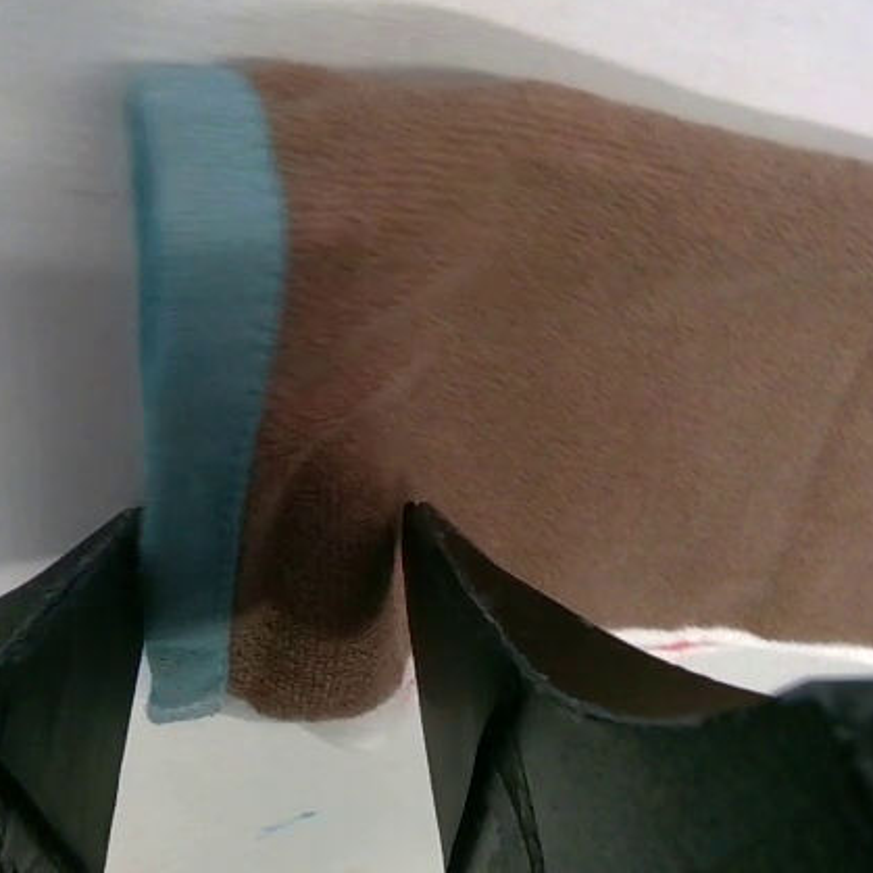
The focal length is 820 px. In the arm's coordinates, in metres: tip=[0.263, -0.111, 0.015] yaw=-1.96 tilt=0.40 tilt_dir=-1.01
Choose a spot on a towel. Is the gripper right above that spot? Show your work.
Towel: pixel (665, 351)
Spot straight below the gripper: (279, 513)
Gap right in the picture ~ 0.075 m
Gap up in the picture ~ 0.024 m
Picture right, in the arm's axes = (cos(yaw), sin(yaw)) = (cos(-1.96), sin(-1.96)) = (-0.379, -0.925)
Picture up, in the arm's axes = (-sin(yaw), cos(yaw)) = (0.925, -0.379)
Move = gap right * picture right + gap up * picture up = 0.075 * (-0.379, -0.925) + 0.024 * (0.925, -0.379) = (-0.006, -0.078) m
New position = tip + move = (0.263, -0.111) + (-0.006, -0.078) = (0.257, -0.189) m
Length of the move = sqrt((-0.006)**2 + (-0.078)**2) = 0.078 m
Lined up (within 0.02 m)? 0.078 >= 0.02, so no
